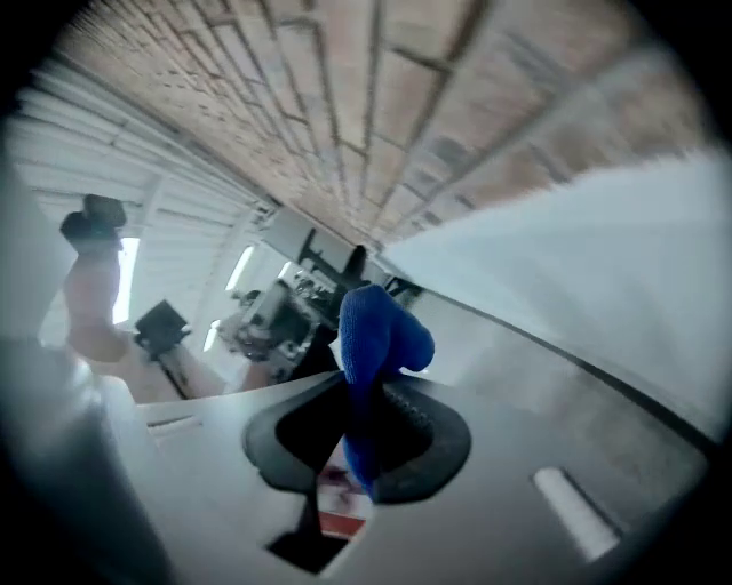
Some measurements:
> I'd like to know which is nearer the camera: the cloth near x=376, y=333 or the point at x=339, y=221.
cloth near x=376, y=333
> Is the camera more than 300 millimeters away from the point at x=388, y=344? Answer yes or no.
no
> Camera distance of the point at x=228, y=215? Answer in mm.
2458
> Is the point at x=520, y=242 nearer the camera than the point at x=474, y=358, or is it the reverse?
point at x=520, y=242
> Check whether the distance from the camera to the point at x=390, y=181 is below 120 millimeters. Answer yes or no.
no
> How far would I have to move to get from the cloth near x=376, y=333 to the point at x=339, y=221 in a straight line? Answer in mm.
1083
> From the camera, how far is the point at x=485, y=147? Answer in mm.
107
